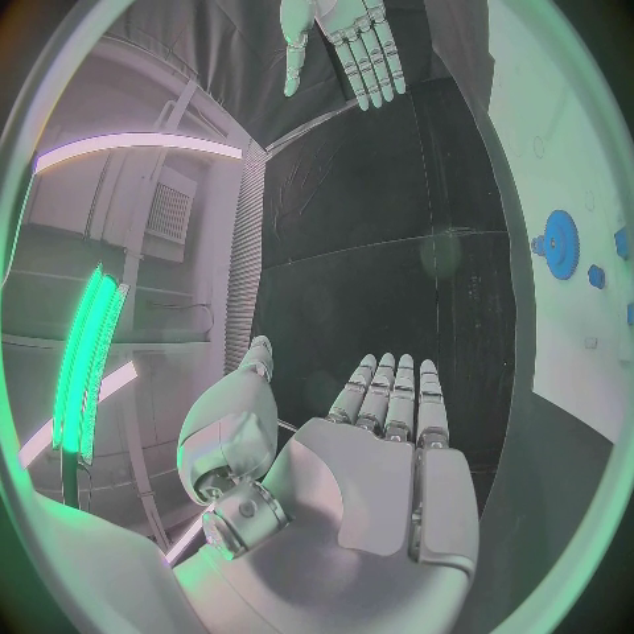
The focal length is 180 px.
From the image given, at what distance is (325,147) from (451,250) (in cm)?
79.2

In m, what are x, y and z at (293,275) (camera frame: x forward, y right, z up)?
(0.909, -0.134, 0.177)

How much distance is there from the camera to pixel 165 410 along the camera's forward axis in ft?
3.386

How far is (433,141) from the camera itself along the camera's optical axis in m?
0.598

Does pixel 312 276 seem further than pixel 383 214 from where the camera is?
Yes

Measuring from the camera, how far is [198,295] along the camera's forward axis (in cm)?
132.0

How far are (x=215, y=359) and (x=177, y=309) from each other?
18.66 inches

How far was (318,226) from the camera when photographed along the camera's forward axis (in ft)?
2.794

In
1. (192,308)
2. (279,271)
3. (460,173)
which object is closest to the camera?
(460,173)

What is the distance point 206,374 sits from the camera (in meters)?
1.294

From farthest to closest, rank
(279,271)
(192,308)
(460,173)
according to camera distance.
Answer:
1. (192,308)
2. (279,271)
3. (460,173)

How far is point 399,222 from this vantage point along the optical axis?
2.261 feet

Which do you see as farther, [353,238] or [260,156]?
[260,156]

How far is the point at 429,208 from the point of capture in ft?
2.068

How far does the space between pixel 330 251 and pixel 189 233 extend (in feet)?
4.321

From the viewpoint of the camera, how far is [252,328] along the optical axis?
1.033 m

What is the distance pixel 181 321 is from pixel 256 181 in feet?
3.489

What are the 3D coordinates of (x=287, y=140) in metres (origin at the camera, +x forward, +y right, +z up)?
(0.992, -0.224, 0.977)

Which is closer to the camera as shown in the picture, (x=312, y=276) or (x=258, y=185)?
(x=312, y=276)

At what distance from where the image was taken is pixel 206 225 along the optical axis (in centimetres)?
135.6

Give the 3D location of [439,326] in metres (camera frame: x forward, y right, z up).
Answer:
(0.623, 0.476, -0.028)

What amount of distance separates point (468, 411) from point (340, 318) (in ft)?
2.093

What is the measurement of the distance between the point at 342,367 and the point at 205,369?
46.58 inches
